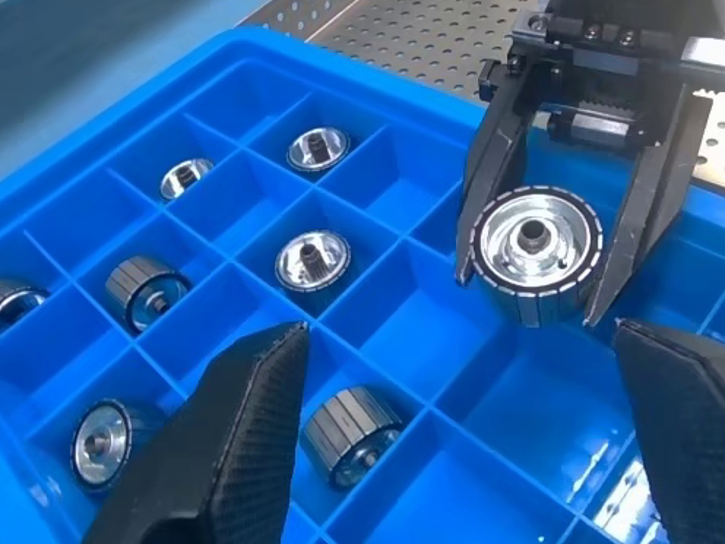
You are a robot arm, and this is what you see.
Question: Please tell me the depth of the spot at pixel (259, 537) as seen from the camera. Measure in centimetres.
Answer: The depth is 7.3 centimetres.

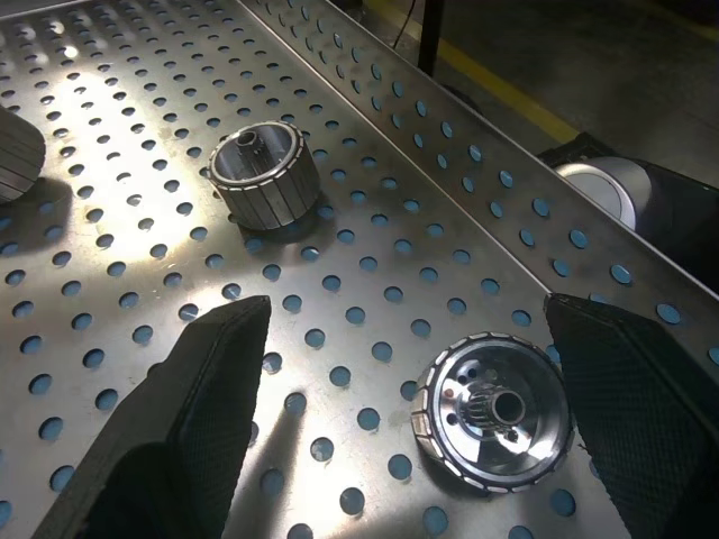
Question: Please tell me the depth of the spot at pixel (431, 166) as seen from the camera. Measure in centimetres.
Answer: The depth is 17.5 centimetres.

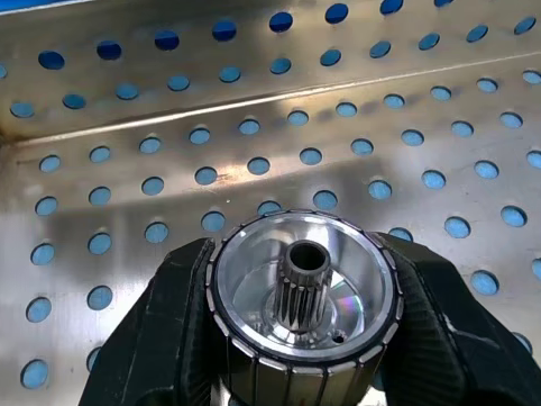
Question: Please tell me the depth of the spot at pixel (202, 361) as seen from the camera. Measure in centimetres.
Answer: The depth is 7.1 centimetres.

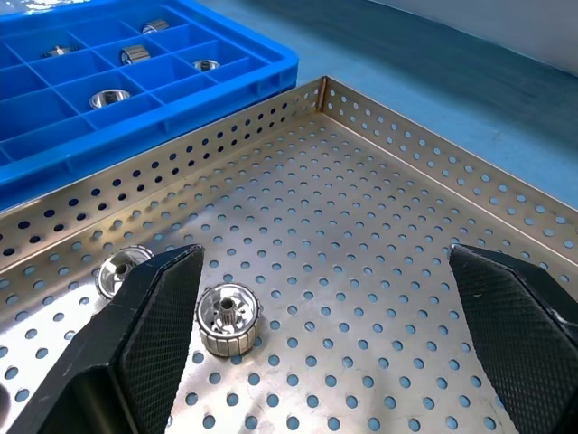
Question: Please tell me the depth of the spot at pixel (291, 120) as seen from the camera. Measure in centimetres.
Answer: The depth is 35.7 centimetres.

